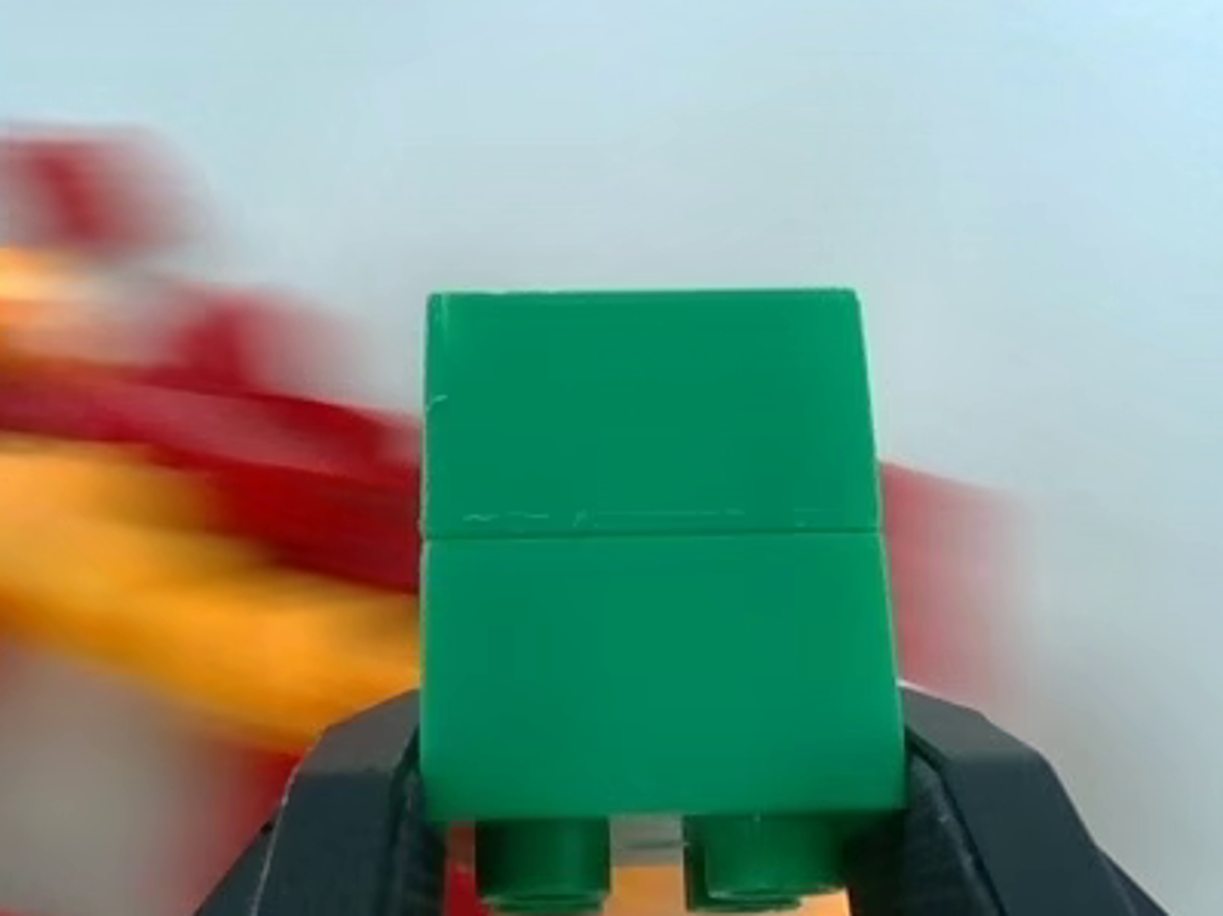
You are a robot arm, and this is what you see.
[request] Report the depth value at the green block at (x=586, y=412). Measure in cm.
[reply] 9 centimeters.
[request] Sanity check: how long is the green block at (x=586, y=412) really in cm?
[reply] 3 centimeters.
